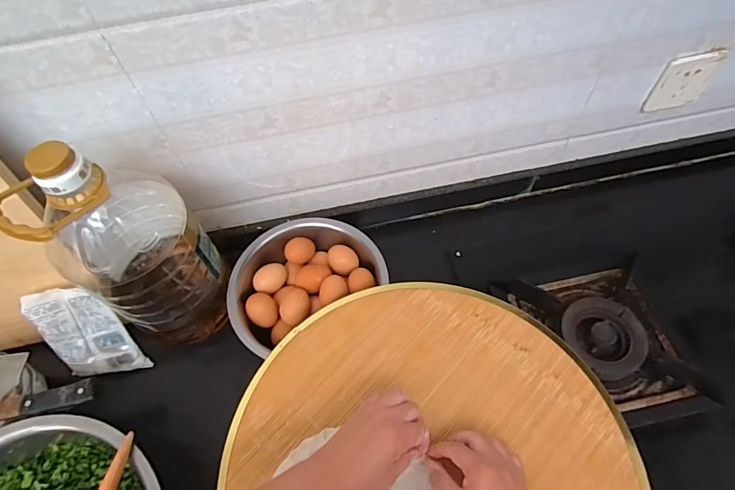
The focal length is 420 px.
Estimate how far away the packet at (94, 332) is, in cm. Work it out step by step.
Edges: (20, 298), (152, 366)
Physical size ≈ 21.4 cm
Size in pixels = √((152 - 20)² + (366 - 298)²) = 148 px
Depth = focal length × physical size / size in pixels = 420 × 21.4 / 148 = 60.7 cm
